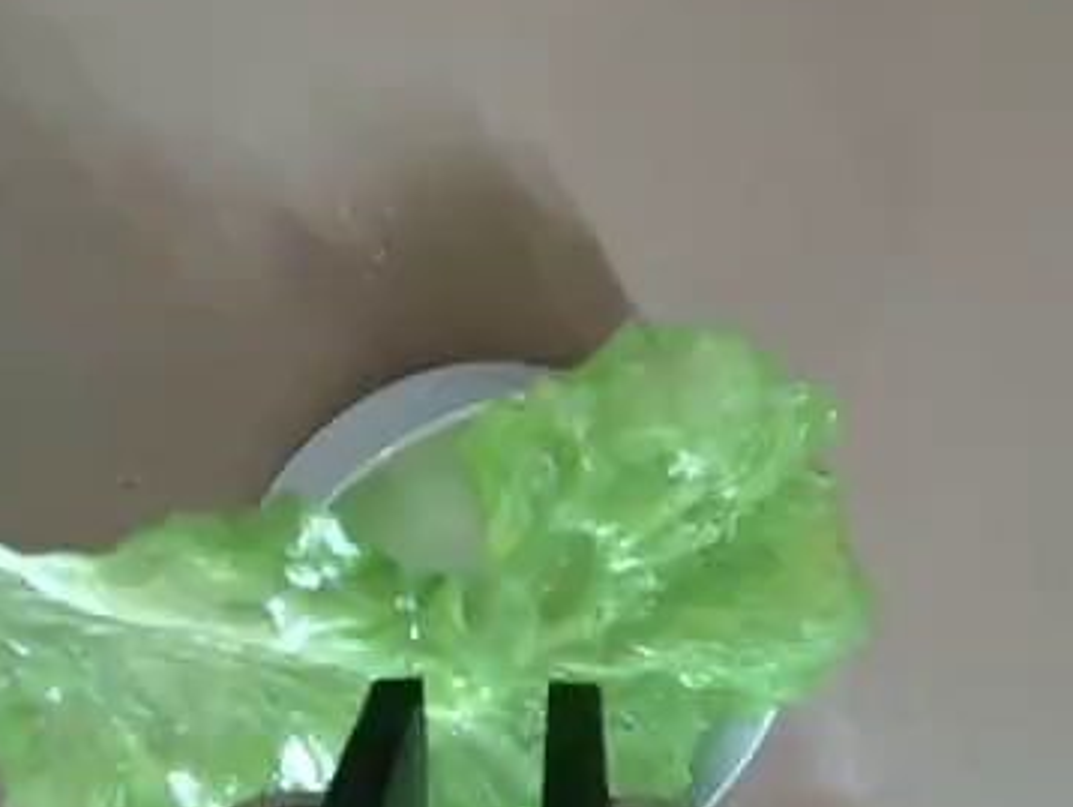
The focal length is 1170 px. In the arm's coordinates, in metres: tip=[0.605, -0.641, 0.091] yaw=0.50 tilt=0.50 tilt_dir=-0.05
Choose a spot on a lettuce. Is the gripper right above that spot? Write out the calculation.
Lettuce: pixel (490, 589)
Where the gripper would land: (472, 712)
Offset right in the picture ≈ 0.005 m
Offset up in the picture ≈ 0.014 m
Picture right, in the arm's axes = (cos(yaw), sin(yaw)) = (cos(0.50), sin(0.50)) = (0.878, 0.479)
Picture up, in the arm's axes = (-sin(yaw), cos(yaw)) = (-0.479, 0.878)
Move = offset right × picture right + offset up × picture up = 0.005 × (0.878, 0.479) + 0.014 × (-0.479, 0.878) = (-0.002, 0.015) m
New position = tip + move = (0.605, -0.641) + (-0.002, 0.015) = (0.603, -0.626) m
Length of the move = √((-0.002)² + 0.015²) = 0.015 m
Lined up (within 0.02 m)? 0.015 < 0.02, so yes
